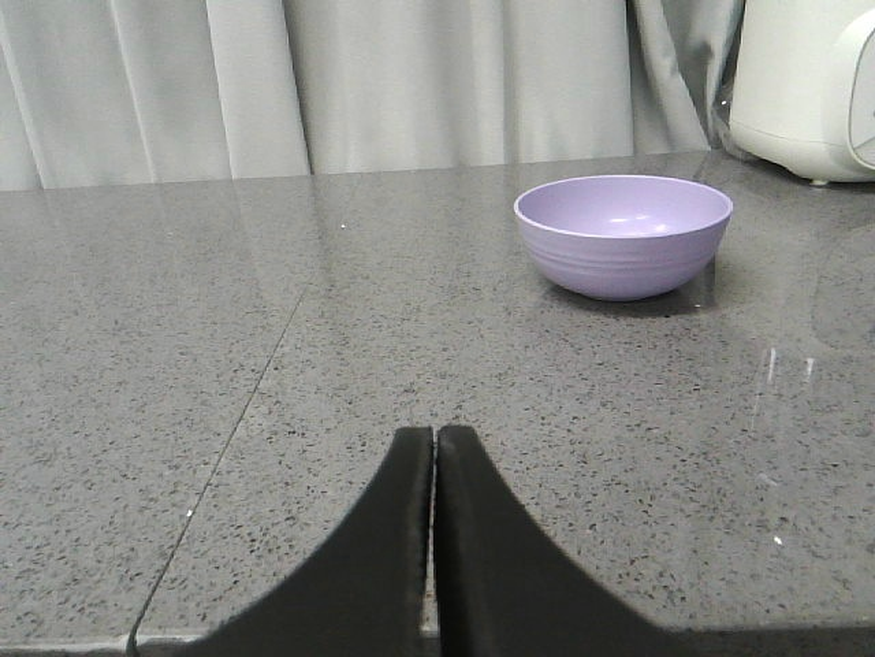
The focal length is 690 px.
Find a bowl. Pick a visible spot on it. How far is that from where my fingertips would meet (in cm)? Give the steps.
Where the fingertips would meet: pixel (437, 480), depth ≈ 12.0 cm
Bowl: pixel (615, 238), depth ≈ 38.6 cm
Forward = object depth - fingertip depth = 38.6 - 12.0 = 26.6 cm
Right of the fingertips ≈ 10.0 cm
Down from the fingertips ≈ -6.9 cm
Distance = sqrt(forward^2 + right^2 + down^2) = sqrt(26.6^2 + 10.0^2 + (-6.9)^2) = 29.2 cm
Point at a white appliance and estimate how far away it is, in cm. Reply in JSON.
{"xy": [803, 95], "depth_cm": 61.2}
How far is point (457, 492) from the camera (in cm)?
9.4
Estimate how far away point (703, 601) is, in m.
0.232
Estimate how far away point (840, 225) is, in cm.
54.9
